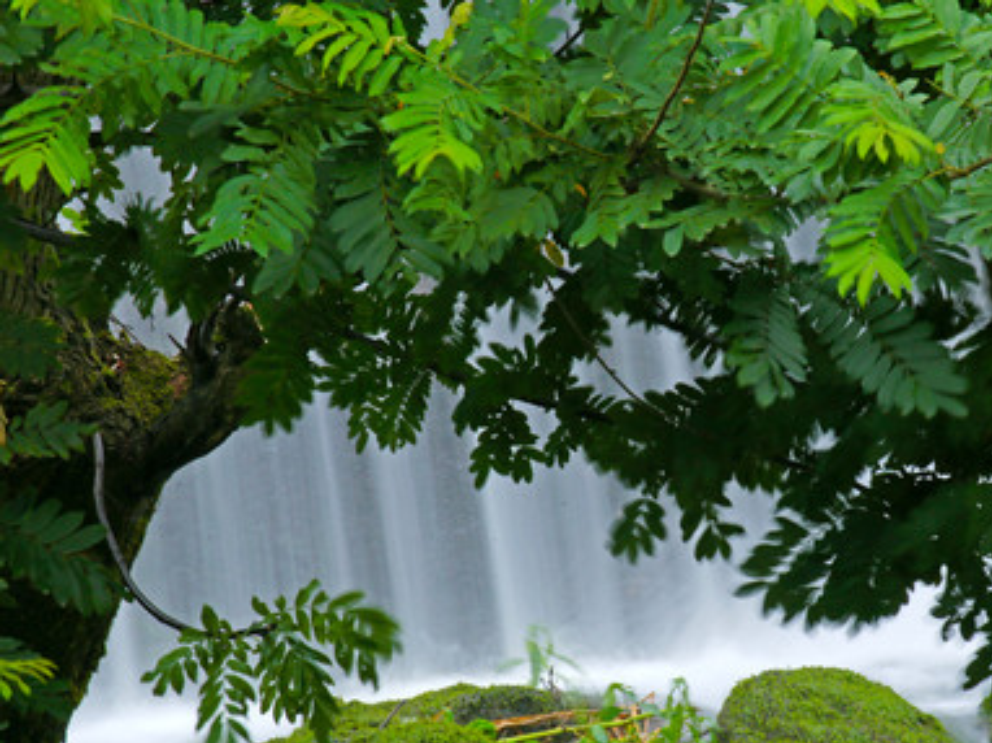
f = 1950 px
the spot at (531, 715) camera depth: 16 ft
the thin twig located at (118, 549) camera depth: 9 ft
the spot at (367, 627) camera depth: 9 ft
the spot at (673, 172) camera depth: 7 ft
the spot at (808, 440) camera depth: 7 ft
